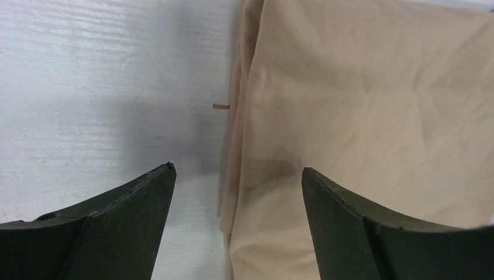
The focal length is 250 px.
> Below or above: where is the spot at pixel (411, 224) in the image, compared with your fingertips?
Below.
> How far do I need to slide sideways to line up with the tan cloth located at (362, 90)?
Right 8.5 cm.
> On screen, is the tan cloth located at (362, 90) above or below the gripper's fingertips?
Above.
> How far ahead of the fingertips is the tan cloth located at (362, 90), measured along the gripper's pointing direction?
5.6 cm.
